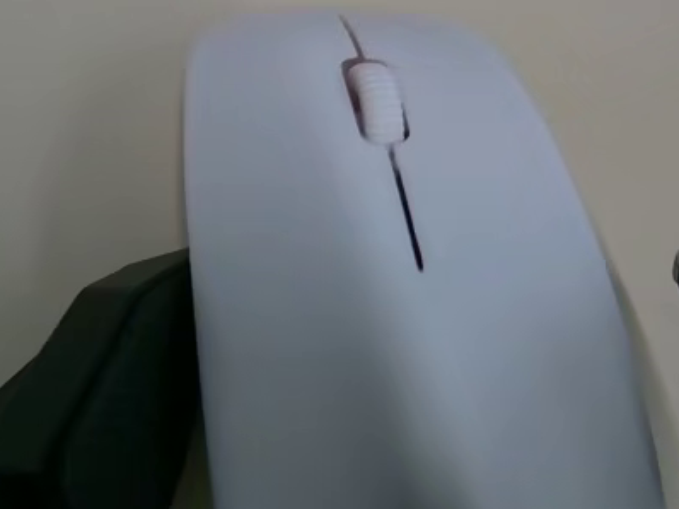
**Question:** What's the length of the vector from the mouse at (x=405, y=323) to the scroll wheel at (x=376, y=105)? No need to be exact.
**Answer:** 3 cm

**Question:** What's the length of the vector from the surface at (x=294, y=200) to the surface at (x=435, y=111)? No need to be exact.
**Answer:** 3 cm

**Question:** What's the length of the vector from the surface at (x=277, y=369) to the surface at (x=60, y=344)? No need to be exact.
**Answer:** 2 cm

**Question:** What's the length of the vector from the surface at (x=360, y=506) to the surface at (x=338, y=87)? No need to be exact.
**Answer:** 5 cm

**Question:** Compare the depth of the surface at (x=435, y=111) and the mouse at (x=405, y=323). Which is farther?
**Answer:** the surface at (x=435, y=111)

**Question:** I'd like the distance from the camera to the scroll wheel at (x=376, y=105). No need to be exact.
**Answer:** 9 cm

